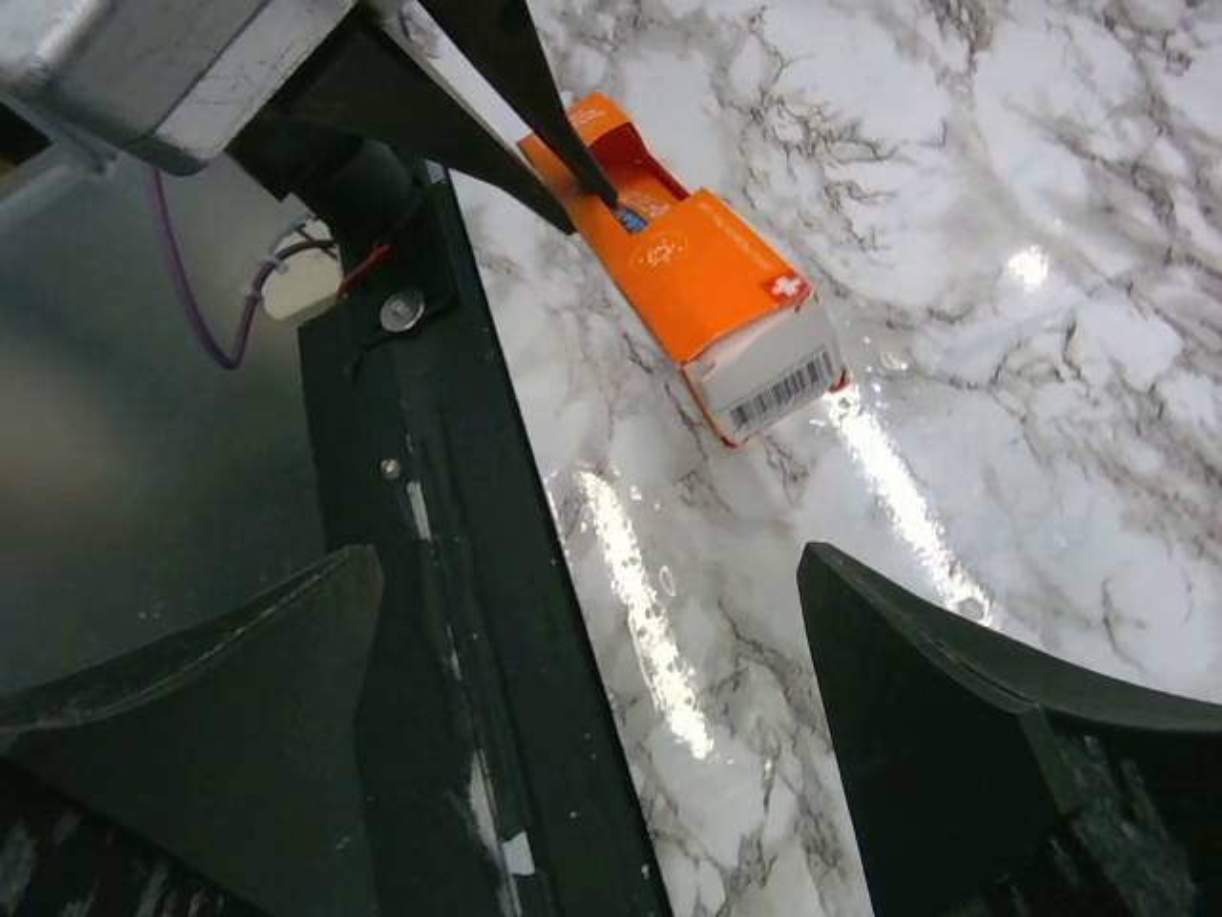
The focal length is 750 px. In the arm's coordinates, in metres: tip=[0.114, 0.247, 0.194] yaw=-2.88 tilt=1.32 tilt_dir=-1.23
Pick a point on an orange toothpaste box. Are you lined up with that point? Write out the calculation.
Orange toothpaste box: pixel (736, 316)
Where the gripper would land, going straight down: (741, 689)
Offset right in the image ≈ 0.033 m
Offset up in the image ≈ 0.053 m
Image right, in the arm's axes = (cos(yaw), sin(yaw)) = (cos(-2.88), sin(-2.88)) = (-0.966, -0.259)
Image up, in the arm's axes = (-sin(yaw), cos(yaw)) = (0.259, -0.966)
Move = offset right * image right + offset up * image up = 0.033 * (-0.966, -0.259) + 0.053 * (0.259, -0.966) = (-0.018, -0.060) m
Target = tip + move = (0.114, 0.247) + (-0.018, -0.060) = (0.096, 0.187) m
Distance to move = sqrt((-0.018)^2 + (-0.060)^2) = 0.063 m
Lined up (within 0.02 m)? 0.063 >= 0.02, so no
